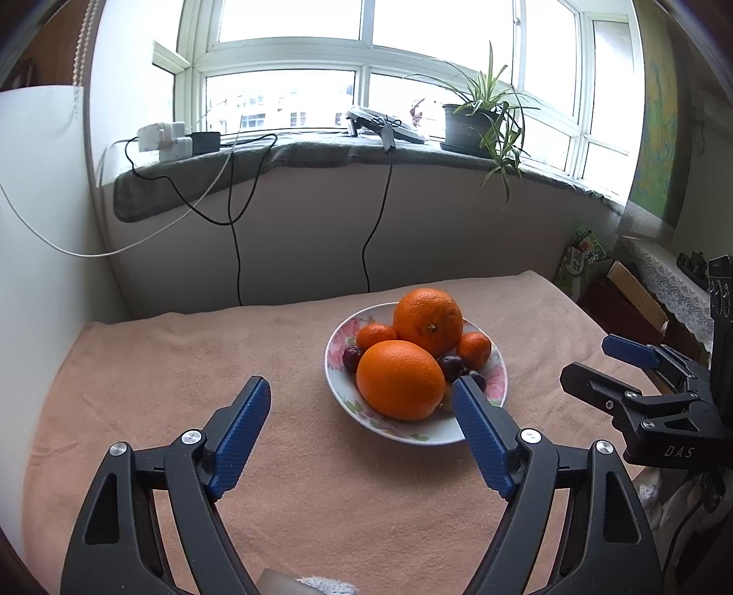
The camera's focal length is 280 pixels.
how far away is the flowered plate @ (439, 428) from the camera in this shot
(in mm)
211 mm
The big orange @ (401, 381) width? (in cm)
7.1 cm
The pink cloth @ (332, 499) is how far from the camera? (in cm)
17.4 cm
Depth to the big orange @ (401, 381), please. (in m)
0.203 m
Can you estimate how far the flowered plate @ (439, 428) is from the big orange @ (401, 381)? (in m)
0.058 m
